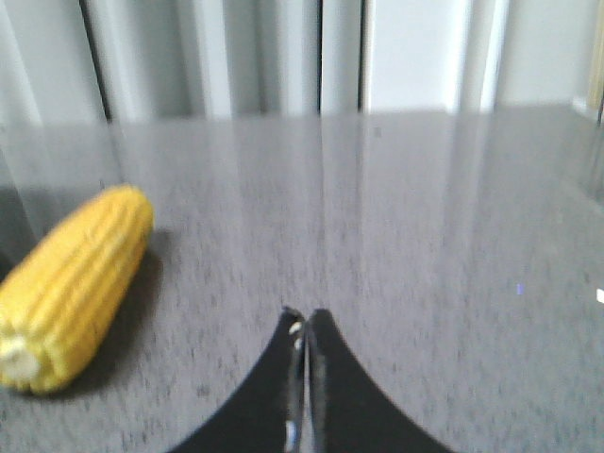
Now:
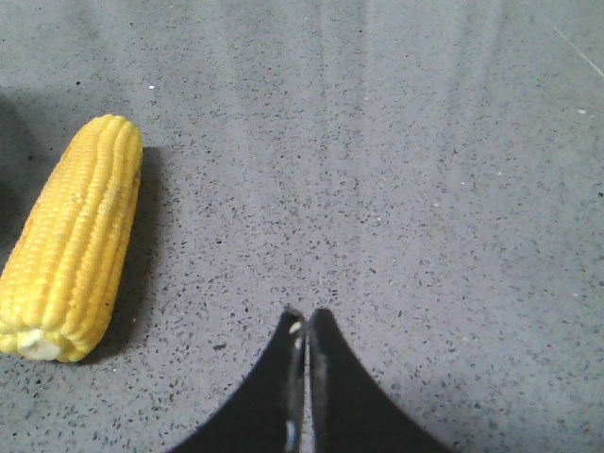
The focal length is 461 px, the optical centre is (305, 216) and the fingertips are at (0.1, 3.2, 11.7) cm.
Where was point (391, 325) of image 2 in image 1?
[385, 379]
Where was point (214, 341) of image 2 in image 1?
[198, 387]
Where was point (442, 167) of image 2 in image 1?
[433, 252]
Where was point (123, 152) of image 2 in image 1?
[135, 212]
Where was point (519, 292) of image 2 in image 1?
[516, 352]
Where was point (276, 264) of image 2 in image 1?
[268, 321]
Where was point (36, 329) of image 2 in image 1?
[21, 337]
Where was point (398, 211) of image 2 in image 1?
[391, 285]
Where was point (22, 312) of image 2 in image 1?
[12, 315]
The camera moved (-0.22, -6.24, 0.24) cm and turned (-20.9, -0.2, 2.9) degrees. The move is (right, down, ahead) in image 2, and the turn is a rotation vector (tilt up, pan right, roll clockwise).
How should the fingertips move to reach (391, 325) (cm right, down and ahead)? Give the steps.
Same point in image 1: (385, 379)
Lens distortion: small
Corrected for the turn = (385, 379) rotated by (20.9, 0.2, -2.9) degrees = (386, 201)
Disparity in y = 201 − 325 = -124 px
Pixels from centre = 201 − 216 = -15 px
Depth = (focal length × move down − pixels from centre × move ahead) ÷ disparity = (461 × (-6.24) − (-15) × 0.24) ÷ (-124) = (-2876.64 − (-3.6)) ÷ (-124) = -2873.04 ÷ (-124) = 23.2 cm
Right of the camera = (x − centre x) × depth ÷ focal length = (391 − 305) × 23.2 ÷ 461 = 4.3 cm
Down from the camera = (y − centre y) × depth ÷ focal length = (325 − 216) × 23.2 ÷ 461 = 5.5 cm
Offset = (right, down, depth) − fingertips = (4.3, 5.5, 23.2) − (0.1, 3.2, 11.7) = (4.2, 2.3, 11.5) cm
Between the fingers? no
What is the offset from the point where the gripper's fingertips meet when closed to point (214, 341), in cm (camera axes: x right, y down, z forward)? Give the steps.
Same point in image 1: (198, 387)
Lens distortion: small
Corrected for the turn = (198, 387) rotated by (20.9, 0.2, -2.9) degrees = (211, 216)
Disparity in y = 216 − 341 = -125 px
Pixels from centre = 216 − 216 = 0 px
Depth = (focal length × move down − pixels from centre × move ahead) ÷ disparity = (461 × (-6.24) − 0 × 0.24) ÷ (-125) = (-2876.64 − 0) ÷ (-125) = -2876.64 ÷ (-125) = 23.0 cm
Right of the camera = (x − centre x) × depth ÷ focal length = (214 − 305) × 23.0 ÷ 461 = -4.5 cm
Down from the camera = (y − centre y) × depth ÷ focal length = (341 − 216) × 23.0 ÷ 461 = 6.2 cm
Offset = (right, down, depth) − fingertips = (-4.5, 6.2, 23.0) − (0.1, 3.2, 11.7) = (-4.6, 3.0, 11.3) cm
Between the fingers? no
